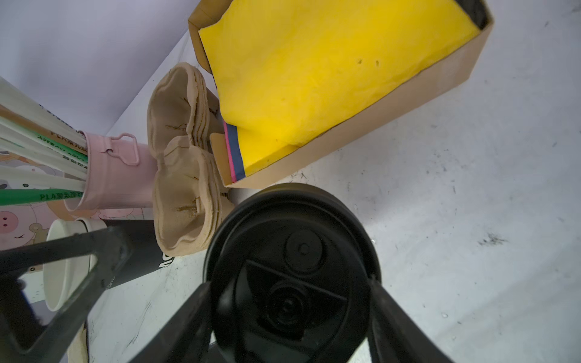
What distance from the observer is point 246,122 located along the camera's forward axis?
20.1cm

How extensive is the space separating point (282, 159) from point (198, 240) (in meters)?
0.110

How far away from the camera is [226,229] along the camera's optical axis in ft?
0.324

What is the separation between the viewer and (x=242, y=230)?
0.087 metres

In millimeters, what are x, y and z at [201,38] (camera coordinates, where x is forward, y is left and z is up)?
(249, 105, 157)

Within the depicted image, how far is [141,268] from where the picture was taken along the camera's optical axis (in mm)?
259

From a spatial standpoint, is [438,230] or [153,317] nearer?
[438,230]

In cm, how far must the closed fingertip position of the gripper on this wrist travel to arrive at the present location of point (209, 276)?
3.7

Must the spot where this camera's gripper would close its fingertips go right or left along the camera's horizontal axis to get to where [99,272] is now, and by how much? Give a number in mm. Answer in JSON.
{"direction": "left", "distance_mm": 91}

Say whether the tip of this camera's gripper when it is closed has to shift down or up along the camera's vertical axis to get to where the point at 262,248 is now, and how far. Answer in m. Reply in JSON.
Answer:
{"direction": "up", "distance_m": 0.021}

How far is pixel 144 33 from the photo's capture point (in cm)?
36.7

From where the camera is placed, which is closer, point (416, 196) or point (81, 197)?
point (416, 196)

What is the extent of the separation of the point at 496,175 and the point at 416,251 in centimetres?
7.1

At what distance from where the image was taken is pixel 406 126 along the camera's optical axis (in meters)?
0.167

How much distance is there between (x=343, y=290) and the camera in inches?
3.32

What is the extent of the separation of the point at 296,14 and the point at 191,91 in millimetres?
133

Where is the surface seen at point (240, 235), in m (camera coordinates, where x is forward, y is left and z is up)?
(0.087, 0.020, -0.024)

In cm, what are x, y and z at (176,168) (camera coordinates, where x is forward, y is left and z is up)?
(23.7, 12.9, 0.8)

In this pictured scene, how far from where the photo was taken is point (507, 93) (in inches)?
5.42

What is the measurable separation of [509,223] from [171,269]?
0.395 m

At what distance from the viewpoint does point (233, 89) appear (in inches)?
8.62

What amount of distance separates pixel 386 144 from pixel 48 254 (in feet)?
0.730

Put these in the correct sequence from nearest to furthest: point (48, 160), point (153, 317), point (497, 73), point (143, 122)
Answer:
point (497, 73), point (48, 160), point (153, 317), point (143, 122)

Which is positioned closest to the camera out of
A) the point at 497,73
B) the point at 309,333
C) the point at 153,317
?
the point at 309,333

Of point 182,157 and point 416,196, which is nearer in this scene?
point 416,196

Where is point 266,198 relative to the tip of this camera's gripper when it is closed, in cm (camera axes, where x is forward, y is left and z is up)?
(0.2, 0.9, 4.0)

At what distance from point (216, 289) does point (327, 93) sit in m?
0.143
